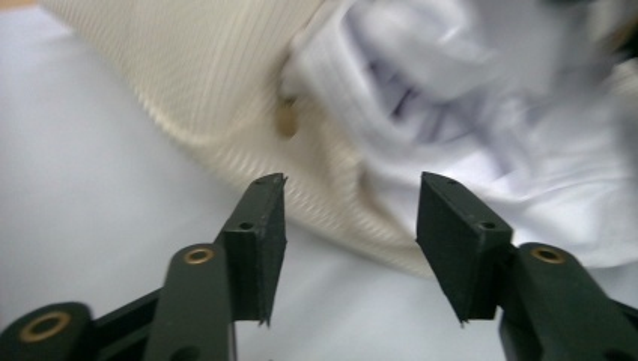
I need the depth offset of pixel [94, 57] relative to pixel [215, 260], please.
=> 18.6 cm
What's the camera's distance to pixel [438, 232]?
=> 8.3 cm
From this vantage point, how far off is pixel [18, 45]?
=> 25.4 cm
Find the depth of pixel [20, 65].
=> 23.9 cm
Pixel [2, 100] is how far from the camera?
=> 21.6 cm
Depth reading at pixel [0, 119]?
=> 20.4 cm
How far is it from pixel [94, 57] over to pixel [20, 65]?
=> 4.9 cm
What is the true 3D distance from pixel [2, 100] to pixel [215, 260]?
=> 25.2 cm
